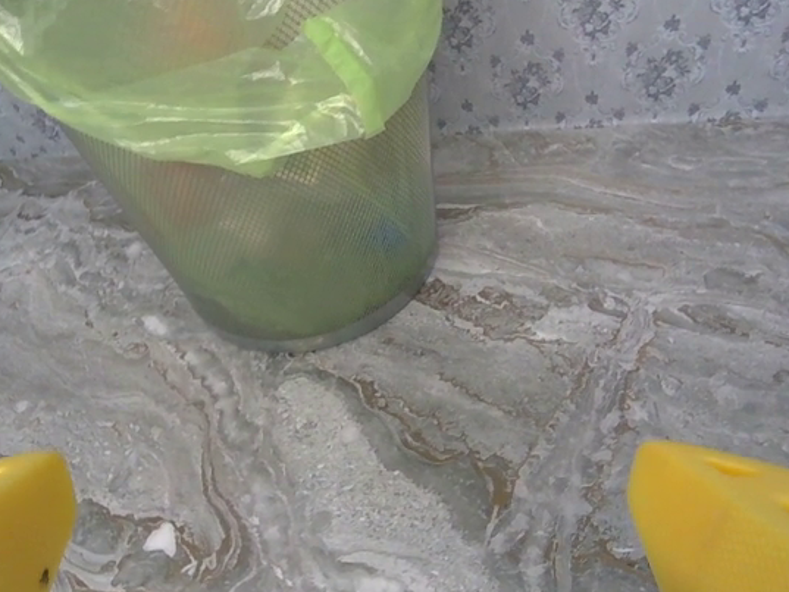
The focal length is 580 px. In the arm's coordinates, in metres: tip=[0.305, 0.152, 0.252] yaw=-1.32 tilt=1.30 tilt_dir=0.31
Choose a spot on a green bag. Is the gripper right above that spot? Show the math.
Green bag: at (128, 18)
Where the gripper would land: below the picture
Offset right in the picture: about -0.077 m
Offset up in the picture: about 0.180 m
Picture right, in the arm's axes = (cos(yaw), sin(yaw)) = (cos(-1.32), sin(-1.32)) = (0.248, -0.969)
Picture up, in the arm's axes = (-sin(yaw), cos(yaw)) = (0.969, 0.248)
Move = offset right * picture right + offset up * picture up = -0.077 * (0.248, -0.969) + 0.180 * (0.969, 0.248) = (0.155, 0.119) m
New position = tip + move = (0.305, 0.152) + (0.155, 0.119) = (0.460, 0.271) m
Distance to move = sqrt(0.155^2 + 0.119^2) = 0.195 m
Lined up (within 0.02 m)? 0.195 >= 0.02, so no
